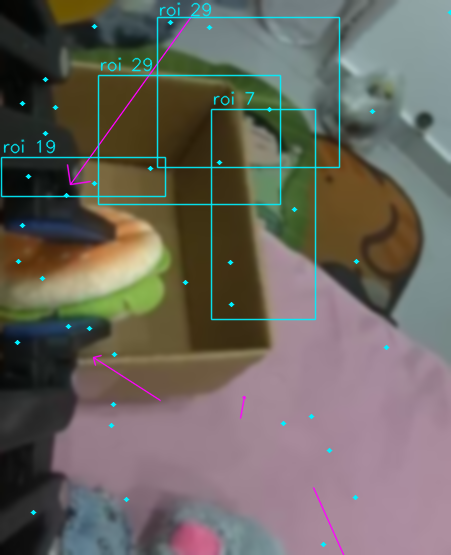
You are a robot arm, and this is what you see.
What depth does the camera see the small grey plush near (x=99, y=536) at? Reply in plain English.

From the viewpoint of this photo, the small grey plush near (x=99, y=536) is 229 mm away.

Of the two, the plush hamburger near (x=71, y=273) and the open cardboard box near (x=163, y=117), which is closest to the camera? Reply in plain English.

Of the open cardboard box near (x=163, y=117) and the plush hamburger near (x=71, y=273), the one nearer the lens is the plush hamburger.

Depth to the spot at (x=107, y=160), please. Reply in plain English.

The photo places the spot at (x=107, y=160) at a depth of 328 mm.

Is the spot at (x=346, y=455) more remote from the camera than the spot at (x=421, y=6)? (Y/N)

N

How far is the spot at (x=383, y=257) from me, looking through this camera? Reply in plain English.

From where the picture was taken, the spot at (x=383, y=257) is about 1107 mm away.

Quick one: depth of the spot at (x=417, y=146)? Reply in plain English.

Seen from the camera, the spot at (x=417, y=146) lies at a depth of 1248 mm.

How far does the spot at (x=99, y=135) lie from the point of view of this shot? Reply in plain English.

The photo places the spot at (x=99, y=135) at a depth of 302 mm.

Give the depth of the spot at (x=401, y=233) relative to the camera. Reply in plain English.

The camera sees the spot at (x=401, y=233) at a depth of 1168 mm.

